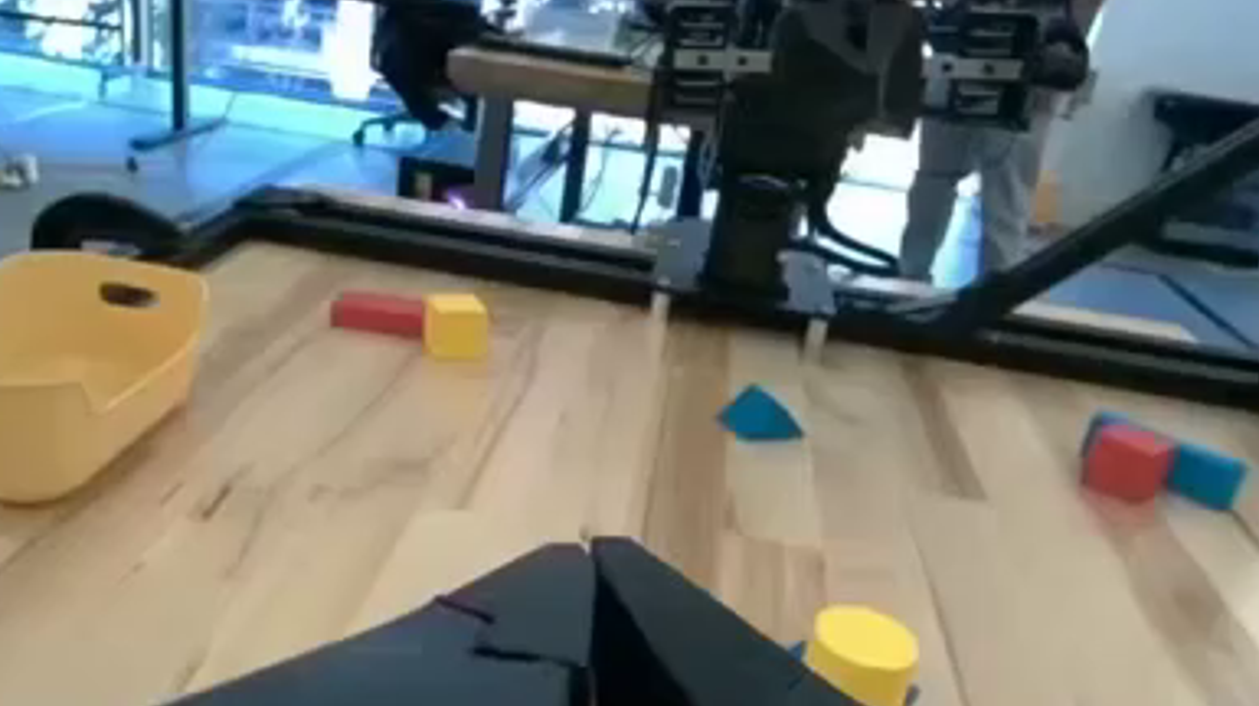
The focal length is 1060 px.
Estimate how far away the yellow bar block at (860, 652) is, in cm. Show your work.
Actual span ≈ 2.8 cm
Endpoints: (817, 631), (913, 679)
Apparent span = √((913 - 817)² + (679 - 631)²) = 107 px
Depth = focal length · actual span / apparent span = 1060 · 2.8 / 107 = 27.7 cm
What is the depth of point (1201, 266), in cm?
498.4
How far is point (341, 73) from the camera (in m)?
4.71
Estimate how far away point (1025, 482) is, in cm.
55.7
